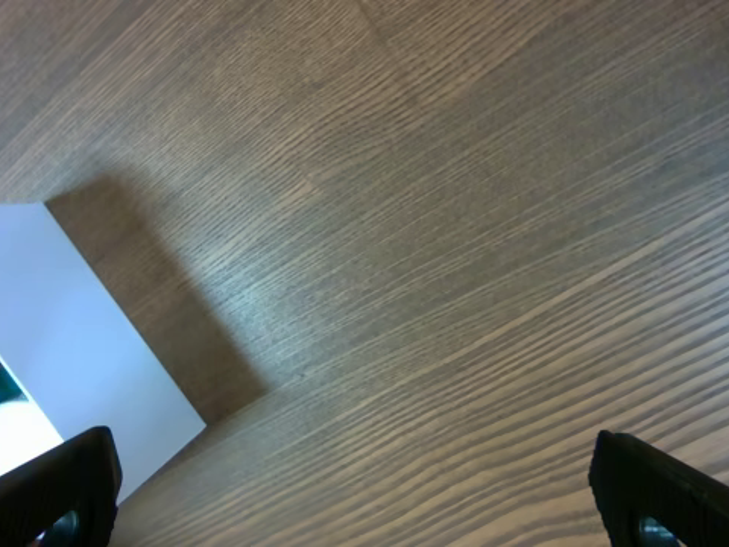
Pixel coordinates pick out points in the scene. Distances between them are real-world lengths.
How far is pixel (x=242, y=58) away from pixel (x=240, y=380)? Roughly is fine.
distance from pixel (x=242, y=58) to pixel (x=240, y=380) is roughly 20 centimetres
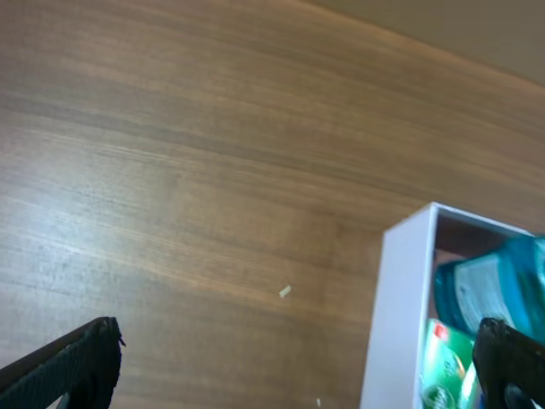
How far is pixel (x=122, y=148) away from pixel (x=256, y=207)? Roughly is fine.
distance from pixel (x=122, y=148) to pixel (x=256, y=207) is roughly 14 centimetres
